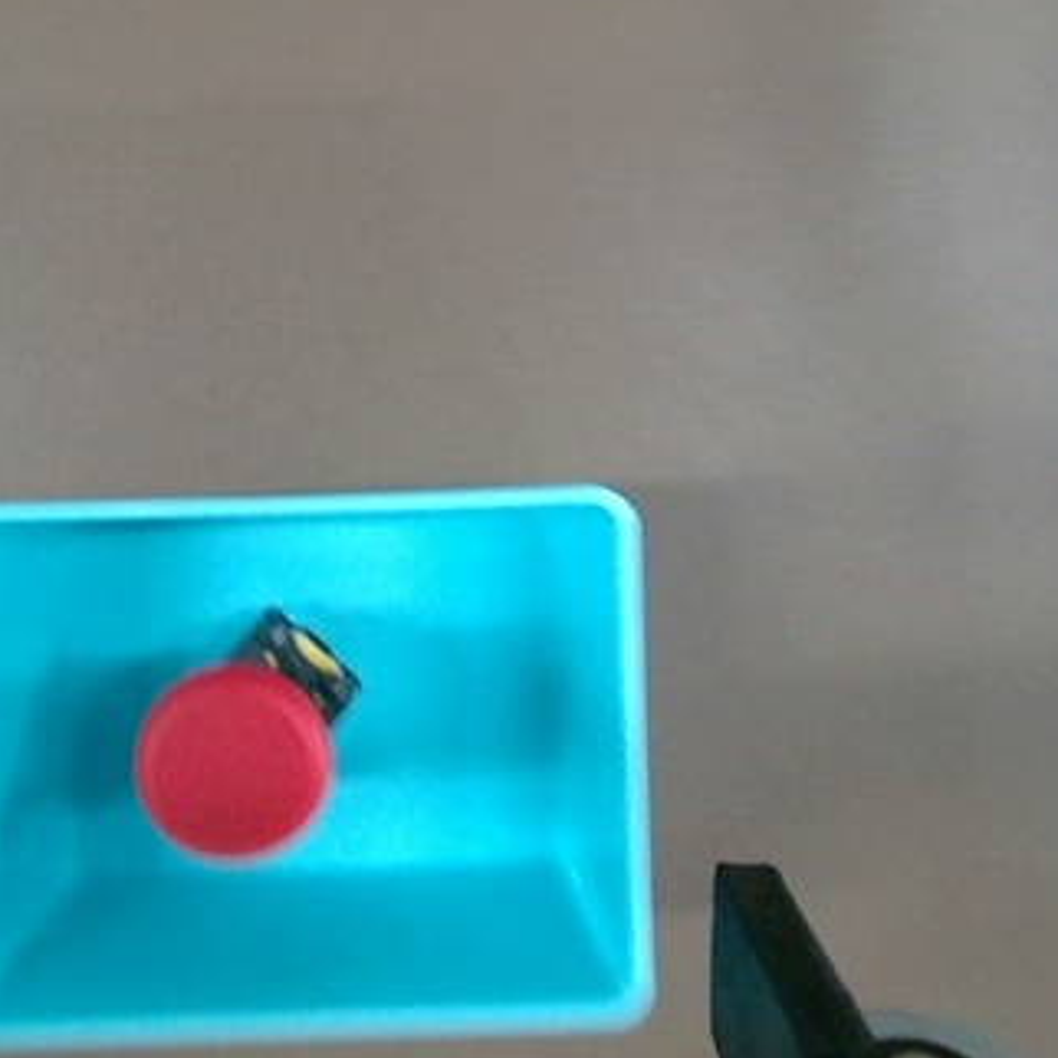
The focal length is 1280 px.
Input: How wide is the red button, for grasping purposes, in centimeters? Round it.
Output: Roughly 4 cm.
